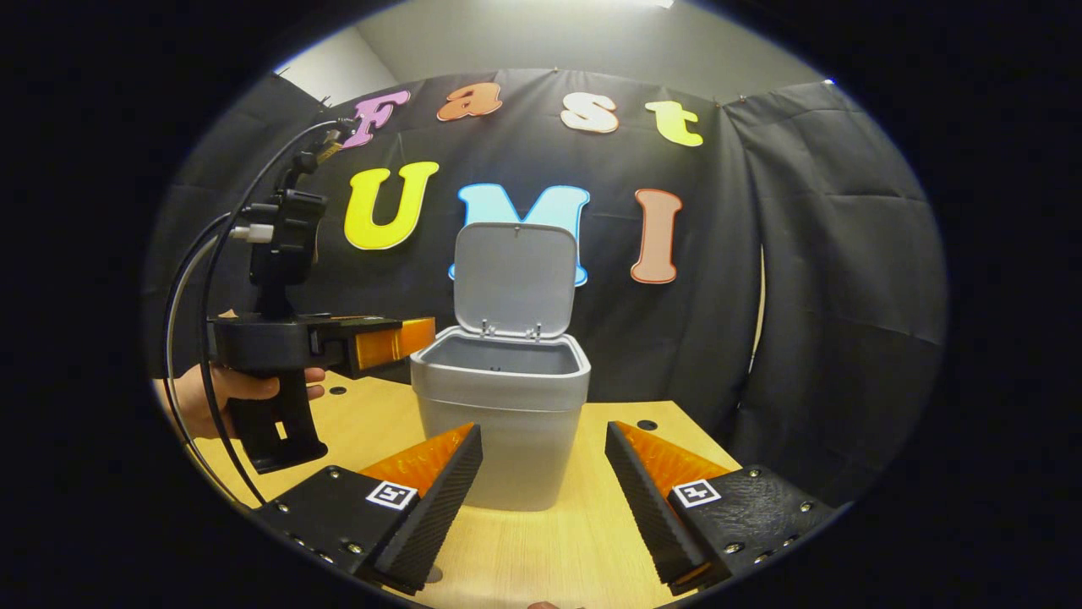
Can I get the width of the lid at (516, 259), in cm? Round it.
I'd estimate 19 cm.
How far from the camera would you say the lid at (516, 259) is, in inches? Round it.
The lid at (516, 259) sits about 16 in away.
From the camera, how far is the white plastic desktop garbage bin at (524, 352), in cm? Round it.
Its depth is about 45 cm.
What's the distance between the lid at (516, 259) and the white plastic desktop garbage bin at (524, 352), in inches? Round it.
Estimated: 7 in.
